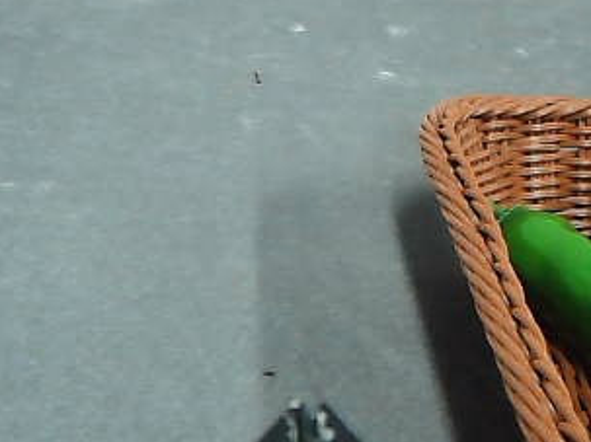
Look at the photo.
Operator: need distance the spot at pixel (22, 73) to the spot at pixel (36, 147)
[A] 8 cm
[B] 5 cm
[C] 3 cm
Robot: [A]
Operator: Please tell me whether the spot at pixel (365, 30) or the spot at pixel (36, 147) is farther from the camera.
[A] the spot at pixel (36, 147)
[B] the spot at pixel (365, 30)
Robot: [B]
Operator: How much distance separates the camera from the spot at pixel (24, 154)?
[A] 181 cm
[B] 42 cm
[C] 87 cm
[D] 20 cm
Robot: [B]
Operator: Tell me which of the spot at pixel (36, 320) and the spot at pixel (22, 73) is more distant from the lens.
[A] the spot at pixel (22, 73)
[B] the spot at pixel (36, 320)
Robot: [A]
